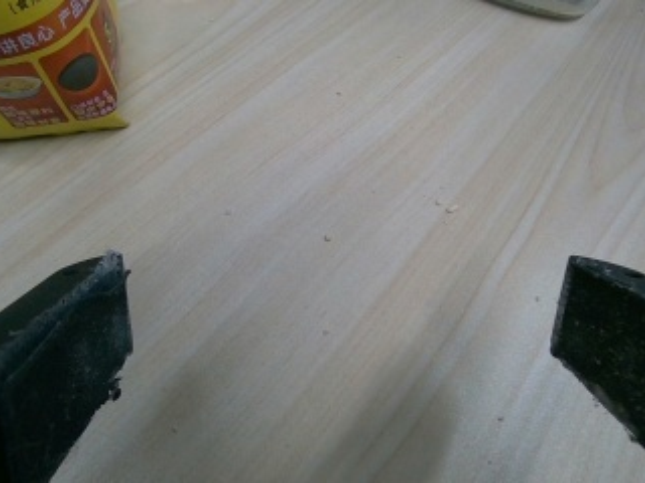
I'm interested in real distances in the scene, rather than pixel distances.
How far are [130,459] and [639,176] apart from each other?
195 mm

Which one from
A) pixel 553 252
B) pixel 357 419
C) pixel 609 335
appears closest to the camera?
pixel 609 335

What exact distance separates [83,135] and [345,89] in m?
0.098

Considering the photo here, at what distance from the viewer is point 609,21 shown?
21.8cm

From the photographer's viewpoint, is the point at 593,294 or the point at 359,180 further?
the point at 359,180

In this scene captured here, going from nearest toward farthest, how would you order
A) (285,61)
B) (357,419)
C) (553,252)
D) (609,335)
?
(609,335), (357,419), (553,252), (285,61)

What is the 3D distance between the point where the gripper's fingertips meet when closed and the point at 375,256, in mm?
28

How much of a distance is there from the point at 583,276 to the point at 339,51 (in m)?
0.141

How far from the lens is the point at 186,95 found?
16.1 cm

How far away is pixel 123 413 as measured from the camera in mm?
108

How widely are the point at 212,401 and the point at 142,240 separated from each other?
5.3cm

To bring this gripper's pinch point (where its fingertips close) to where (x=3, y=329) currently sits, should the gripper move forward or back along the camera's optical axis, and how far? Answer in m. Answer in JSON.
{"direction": "back", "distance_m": 0.058}

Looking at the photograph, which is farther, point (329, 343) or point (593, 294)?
point (329, 343)

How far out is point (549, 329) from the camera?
0.439ft

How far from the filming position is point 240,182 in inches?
5.73

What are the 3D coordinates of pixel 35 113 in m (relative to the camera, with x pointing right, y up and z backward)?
(-0.085, 0.038, -0.124)

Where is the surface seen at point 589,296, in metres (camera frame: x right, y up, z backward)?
(0.046, -0.010, -0.077)

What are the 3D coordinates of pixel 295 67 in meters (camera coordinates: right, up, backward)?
(-0.011, 0.070, -0.176)

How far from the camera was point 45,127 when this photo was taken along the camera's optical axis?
133mm

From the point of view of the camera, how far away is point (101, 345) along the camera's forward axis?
2.91 inches

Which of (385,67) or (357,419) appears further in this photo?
(385,67)

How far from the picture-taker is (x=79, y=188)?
0.449 feet

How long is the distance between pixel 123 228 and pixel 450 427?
0.110 metres

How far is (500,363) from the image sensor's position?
0.416 feet

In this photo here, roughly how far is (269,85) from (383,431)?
12.8 cm

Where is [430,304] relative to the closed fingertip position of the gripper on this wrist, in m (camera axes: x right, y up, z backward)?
(0.028, -0.012, -0.019)

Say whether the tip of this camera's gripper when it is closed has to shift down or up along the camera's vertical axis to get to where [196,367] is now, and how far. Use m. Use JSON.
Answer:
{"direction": "down", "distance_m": 0.026}
